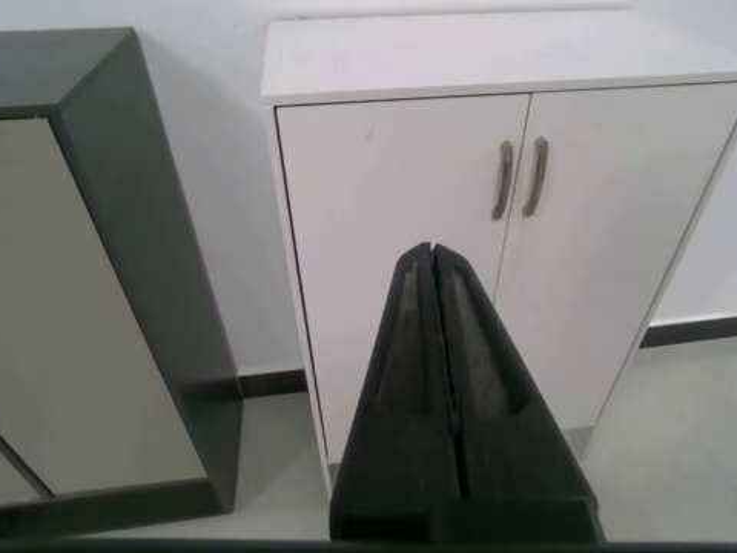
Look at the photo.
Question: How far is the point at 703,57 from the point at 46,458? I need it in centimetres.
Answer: ~97.9 centimetres

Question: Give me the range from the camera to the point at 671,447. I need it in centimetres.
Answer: ~97.9 centimetres

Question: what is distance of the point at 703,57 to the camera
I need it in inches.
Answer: ~20.6 inches

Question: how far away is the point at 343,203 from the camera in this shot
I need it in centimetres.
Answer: ~53.2 centimetres

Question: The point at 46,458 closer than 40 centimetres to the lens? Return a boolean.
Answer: false

